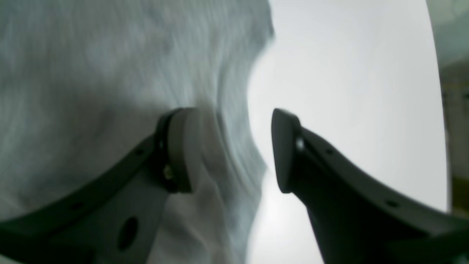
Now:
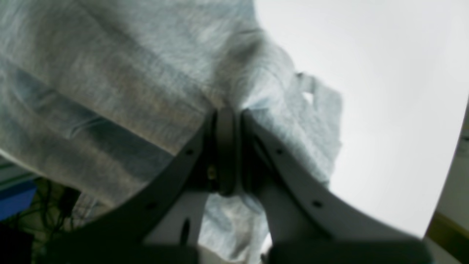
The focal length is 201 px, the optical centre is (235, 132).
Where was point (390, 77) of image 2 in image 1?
[354, 41]
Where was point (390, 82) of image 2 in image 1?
[357, 45]
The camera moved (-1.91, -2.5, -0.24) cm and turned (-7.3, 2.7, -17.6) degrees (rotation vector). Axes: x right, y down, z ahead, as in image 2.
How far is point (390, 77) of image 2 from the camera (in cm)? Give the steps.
In image 1: (354, 41)
Lens distortion: small
With the camera's turn undone = (354, 41) rotated by (7.3, -2.7, 17.6) degrees = (374, 53)
Shift in y = 53 - 77 = -24 px
Pixels from centre = 53 - 132 = -79 px
Depth = (focal length × move down - pixels from centre × move ahead) / shift = (201 × (-2.5) - (-79) × (-0.24)) / (-24) = (-502.5 - 18.96) / (-24) = -521.46 / (-24) = 21.7 cm
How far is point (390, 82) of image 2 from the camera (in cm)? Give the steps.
In image 1: (357, 45)
Lens distortion: small
With the camera's turn undone = (357, 45) rotated by (7.3, -2.7, 17.6) degrees = (375, 58)
Shift in y = 58 - 82 = -24 px
Pixels from centre = 58 - 132 = -74 px
Depth = (focal length × move down - pixels from centre × move ahead) / shift = (201 × (-2.5) - (-74) × (-0.24)) / (-24) = (-502.5 - 17.76) / (-24) = -520.26 / (-24) = 21.7 cm
